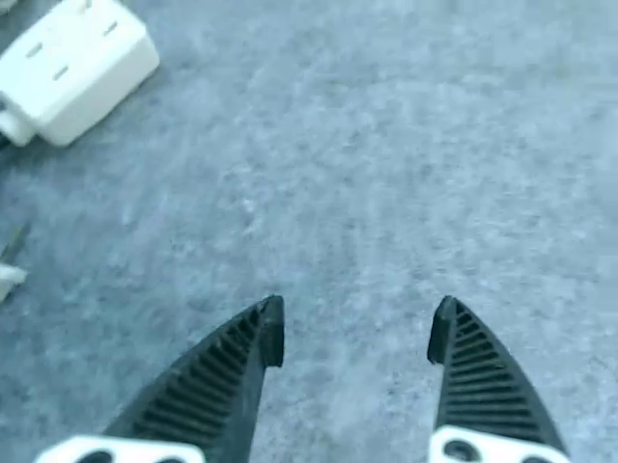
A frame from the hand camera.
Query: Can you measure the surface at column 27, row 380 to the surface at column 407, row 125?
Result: 6.4 in
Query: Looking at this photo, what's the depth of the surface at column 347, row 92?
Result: 6.9 in
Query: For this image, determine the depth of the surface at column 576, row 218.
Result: 6.9 in
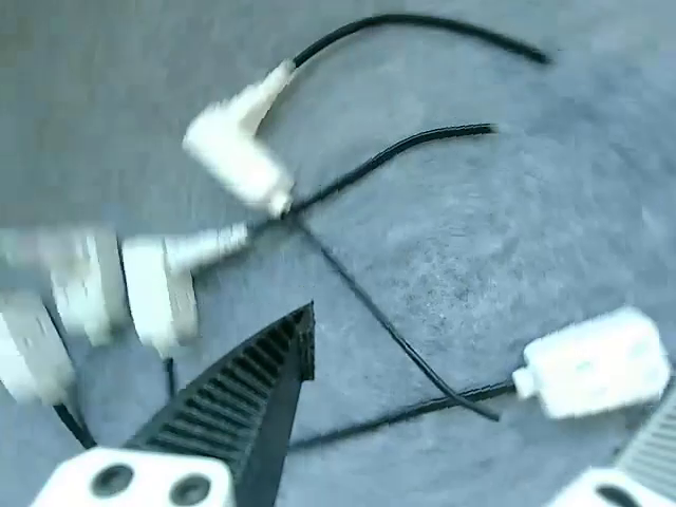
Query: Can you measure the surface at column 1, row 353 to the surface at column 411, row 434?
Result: 8.4 in
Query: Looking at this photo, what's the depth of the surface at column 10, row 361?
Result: 9.7 in
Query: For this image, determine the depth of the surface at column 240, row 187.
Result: 8.5 in
